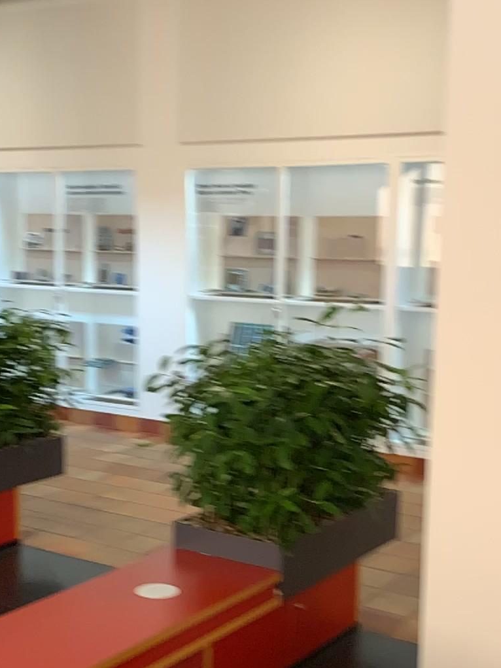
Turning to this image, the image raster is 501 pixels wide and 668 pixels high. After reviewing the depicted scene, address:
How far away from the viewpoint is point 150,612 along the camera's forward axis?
10.9 feet

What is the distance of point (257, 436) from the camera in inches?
148

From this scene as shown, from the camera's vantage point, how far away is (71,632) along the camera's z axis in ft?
10.4

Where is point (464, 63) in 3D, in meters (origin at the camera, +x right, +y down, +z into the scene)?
(0.67, -0.85, 3.33)

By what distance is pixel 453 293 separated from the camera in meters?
3.40

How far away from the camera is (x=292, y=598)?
12.7ft

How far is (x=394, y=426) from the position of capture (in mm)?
4375

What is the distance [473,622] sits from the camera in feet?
11.4

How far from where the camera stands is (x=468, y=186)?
3343mm

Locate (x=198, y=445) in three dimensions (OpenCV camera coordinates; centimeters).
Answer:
(-19, 42, 391)

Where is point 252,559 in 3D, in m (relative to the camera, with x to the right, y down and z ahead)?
(0.01, 0.84, 3.88)

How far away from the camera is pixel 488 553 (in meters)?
3.42
